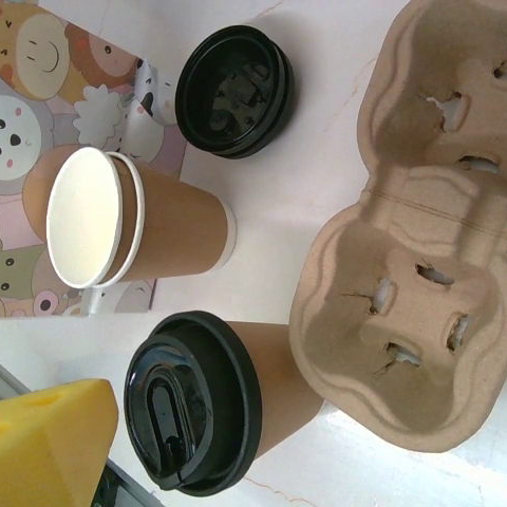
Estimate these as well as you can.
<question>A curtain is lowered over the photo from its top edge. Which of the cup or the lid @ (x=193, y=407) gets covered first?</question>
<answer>The cup</answer>
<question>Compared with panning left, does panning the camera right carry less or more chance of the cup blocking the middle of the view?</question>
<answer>Less</answer>
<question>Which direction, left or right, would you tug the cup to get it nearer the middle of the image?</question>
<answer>Right</answer>
